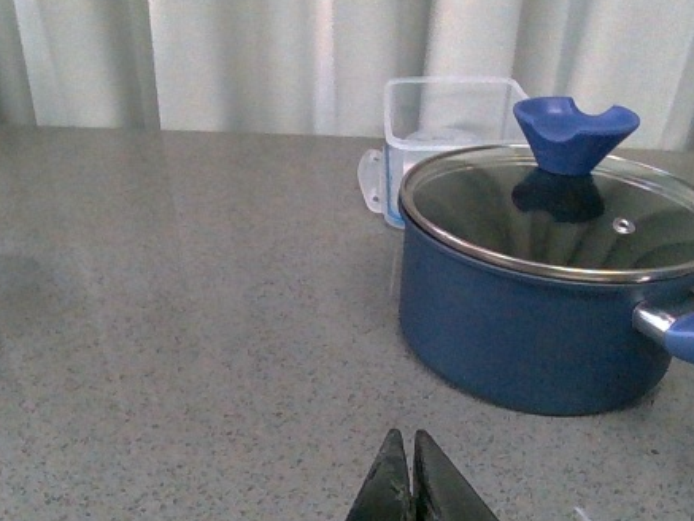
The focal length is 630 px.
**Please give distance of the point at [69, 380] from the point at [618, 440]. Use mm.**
Roughly 293 millimeters in a straight line.

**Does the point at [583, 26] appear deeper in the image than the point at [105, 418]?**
Yes.

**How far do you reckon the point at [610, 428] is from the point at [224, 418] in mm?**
Straight line: 198 millimeters.

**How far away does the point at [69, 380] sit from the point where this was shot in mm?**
Looks like 344 millimeters.

